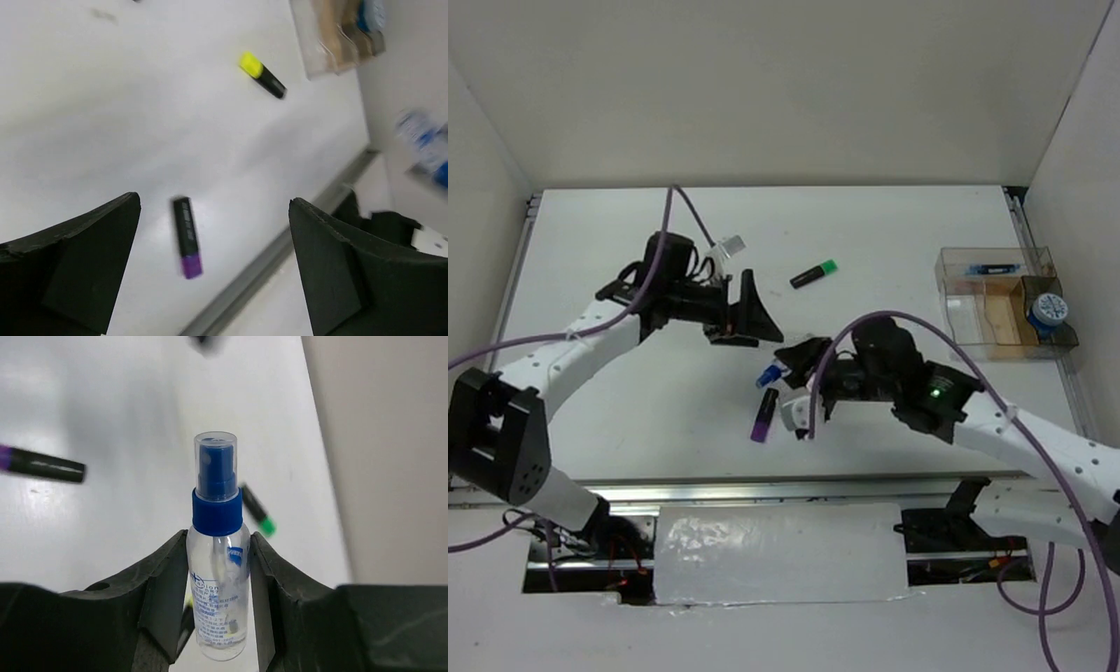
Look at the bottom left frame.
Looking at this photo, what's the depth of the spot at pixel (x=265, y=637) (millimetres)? 79 mm
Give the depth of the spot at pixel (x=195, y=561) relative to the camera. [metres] 0.127 m
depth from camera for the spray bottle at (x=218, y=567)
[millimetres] 125 mm
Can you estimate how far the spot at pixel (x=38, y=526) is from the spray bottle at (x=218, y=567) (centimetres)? 27.0 cm
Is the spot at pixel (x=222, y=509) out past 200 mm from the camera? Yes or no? no
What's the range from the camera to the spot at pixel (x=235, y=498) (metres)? 0.116 m
